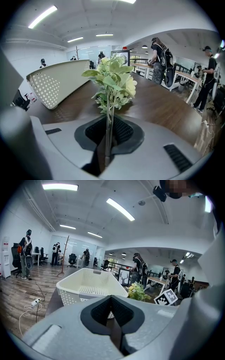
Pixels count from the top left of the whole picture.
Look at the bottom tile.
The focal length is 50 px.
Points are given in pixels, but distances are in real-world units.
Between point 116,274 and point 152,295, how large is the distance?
7.795ft

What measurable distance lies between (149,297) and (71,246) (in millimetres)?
5335

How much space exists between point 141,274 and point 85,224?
517.1cm

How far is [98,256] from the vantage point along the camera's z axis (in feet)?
16.721

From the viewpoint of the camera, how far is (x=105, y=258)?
5.200 meters

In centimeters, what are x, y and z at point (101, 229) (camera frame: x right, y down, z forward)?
(-85.1, -355.5, 407.4)

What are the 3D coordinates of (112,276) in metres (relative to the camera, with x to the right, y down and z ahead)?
(0.013, 0.059, 0.401)

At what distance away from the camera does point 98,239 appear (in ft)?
15.294

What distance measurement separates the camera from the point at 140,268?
60.66 inches

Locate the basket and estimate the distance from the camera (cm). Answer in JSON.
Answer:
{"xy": [87, 285], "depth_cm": 42.4}

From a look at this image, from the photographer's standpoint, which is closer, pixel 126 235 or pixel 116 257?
pixel 126 235

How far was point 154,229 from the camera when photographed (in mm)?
1789

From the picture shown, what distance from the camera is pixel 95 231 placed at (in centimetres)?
407.1

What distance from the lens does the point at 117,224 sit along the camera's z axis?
289.6 cm

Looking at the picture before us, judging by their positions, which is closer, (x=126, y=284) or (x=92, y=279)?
(x=92, y=279)

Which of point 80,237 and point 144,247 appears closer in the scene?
point 144,247

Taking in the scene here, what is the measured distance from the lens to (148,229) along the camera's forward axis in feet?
6.569

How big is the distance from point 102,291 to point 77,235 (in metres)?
5.319
